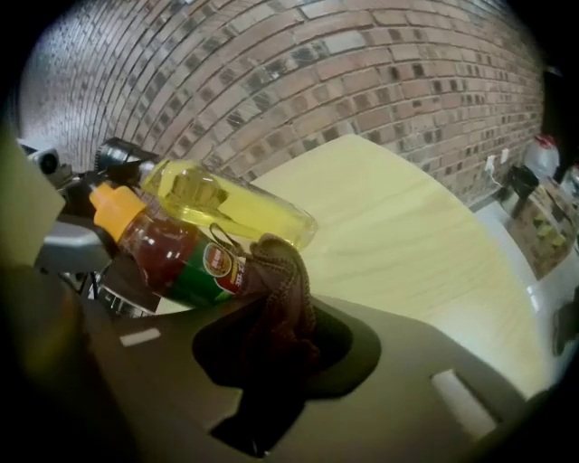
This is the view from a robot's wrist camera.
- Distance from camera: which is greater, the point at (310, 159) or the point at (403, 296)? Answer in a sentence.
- Depth comparison of the point at (310, 159) and the point at (403, 296): the farther is the point at (310, 159).
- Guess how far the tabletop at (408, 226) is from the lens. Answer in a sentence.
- Measured from the camera, the tabletop at (408, 226) is 11.0 centimetres away.
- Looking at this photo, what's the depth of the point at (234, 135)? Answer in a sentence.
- The range from the camera to the point at (234, 135) is 36.7 centimetres.
